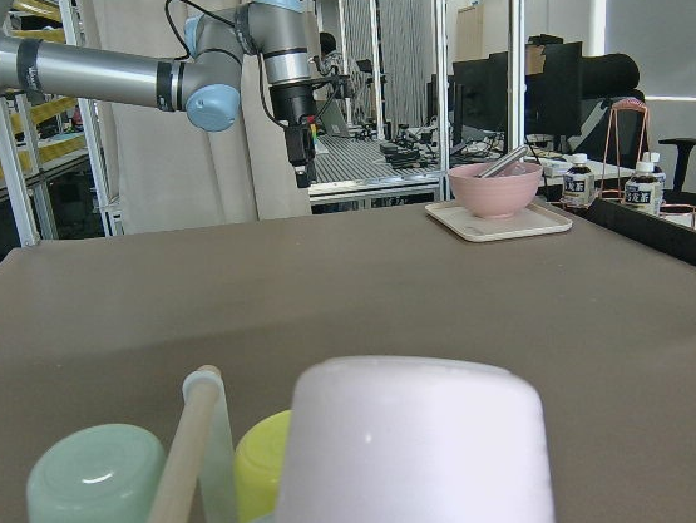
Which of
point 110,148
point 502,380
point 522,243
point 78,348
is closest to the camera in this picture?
point 502,380

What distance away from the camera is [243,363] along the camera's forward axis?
2.275 feet

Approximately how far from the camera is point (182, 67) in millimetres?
796

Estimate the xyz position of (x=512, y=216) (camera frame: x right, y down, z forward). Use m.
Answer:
(0.346, -0.095, 1.223)

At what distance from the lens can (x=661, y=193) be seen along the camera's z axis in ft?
3.647

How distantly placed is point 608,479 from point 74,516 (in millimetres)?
388

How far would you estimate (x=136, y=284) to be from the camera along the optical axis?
101.6cm

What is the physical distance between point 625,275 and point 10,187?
1245 mm

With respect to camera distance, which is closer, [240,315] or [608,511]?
[608,511]

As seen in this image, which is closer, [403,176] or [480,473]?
[480,473]

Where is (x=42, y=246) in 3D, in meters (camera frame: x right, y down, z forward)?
(-0.707, -0.035, 1.337)

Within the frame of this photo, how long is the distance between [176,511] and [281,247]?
3.161ft

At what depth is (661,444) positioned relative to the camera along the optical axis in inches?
19.17

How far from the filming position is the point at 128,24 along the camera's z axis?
1780mm

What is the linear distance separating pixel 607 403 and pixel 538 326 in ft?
0.585

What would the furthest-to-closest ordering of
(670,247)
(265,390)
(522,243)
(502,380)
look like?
(522,243) > (670,247) > (265,390) > (502,380)

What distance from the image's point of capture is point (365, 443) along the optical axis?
0.130 m

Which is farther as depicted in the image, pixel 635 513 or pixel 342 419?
pixel 635 513

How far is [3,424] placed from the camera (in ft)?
1.977

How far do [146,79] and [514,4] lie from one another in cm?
89.7

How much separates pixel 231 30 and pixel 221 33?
0.058 feet

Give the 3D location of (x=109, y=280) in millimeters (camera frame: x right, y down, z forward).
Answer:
(-429, 34, 1044)

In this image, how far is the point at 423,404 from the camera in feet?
0.443
